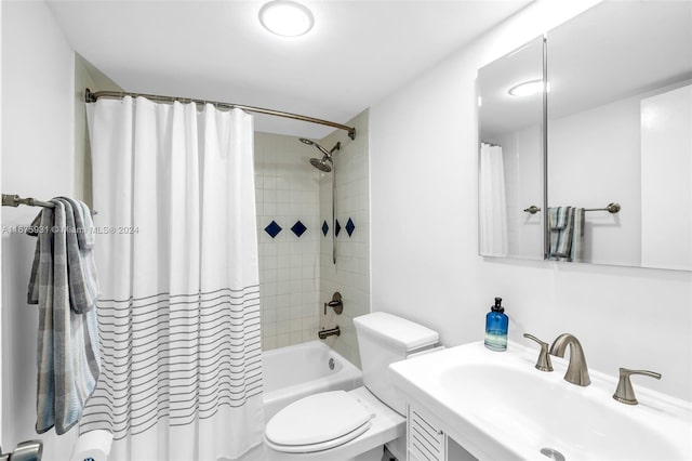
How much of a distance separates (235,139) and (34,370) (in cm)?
126

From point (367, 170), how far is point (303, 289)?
126 cm

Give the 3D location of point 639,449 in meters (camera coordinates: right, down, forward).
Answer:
(0.72, 0.54, 0.74)

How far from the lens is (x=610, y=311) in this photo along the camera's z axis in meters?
0.94

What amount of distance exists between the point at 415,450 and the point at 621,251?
0.93 m

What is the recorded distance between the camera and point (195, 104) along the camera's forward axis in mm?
1615

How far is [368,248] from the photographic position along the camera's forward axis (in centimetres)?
209

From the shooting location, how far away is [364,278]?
83.9 inches

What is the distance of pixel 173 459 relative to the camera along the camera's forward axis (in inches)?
58.2

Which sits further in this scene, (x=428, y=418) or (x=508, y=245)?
(x=508, y=245)

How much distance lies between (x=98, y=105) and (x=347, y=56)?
1.24m

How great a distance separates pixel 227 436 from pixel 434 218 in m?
1.58

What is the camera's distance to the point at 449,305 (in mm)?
1465

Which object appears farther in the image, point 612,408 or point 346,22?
point 346,22

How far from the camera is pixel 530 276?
1.15 metres

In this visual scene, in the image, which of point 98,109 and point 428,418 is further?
point 98,109

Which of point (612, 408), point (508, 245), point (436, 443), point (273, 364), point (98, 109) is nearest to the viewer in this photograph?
point (612, 408)

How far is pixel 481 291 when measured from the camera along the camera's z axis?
131cm

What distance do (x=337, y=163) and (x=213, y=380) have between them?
1721mm

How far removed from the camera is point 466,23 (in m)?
1.23

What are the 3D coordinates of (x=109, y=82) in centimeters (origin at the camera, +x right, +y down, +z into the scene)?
(-129, -81, 167)

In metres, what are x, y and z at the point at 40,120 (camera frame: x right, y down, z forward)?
(-1.10, -0.40, 1.10)

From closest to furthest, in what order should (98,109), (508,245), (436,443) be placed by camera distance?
(436,443) < (508,245) < (98,109)
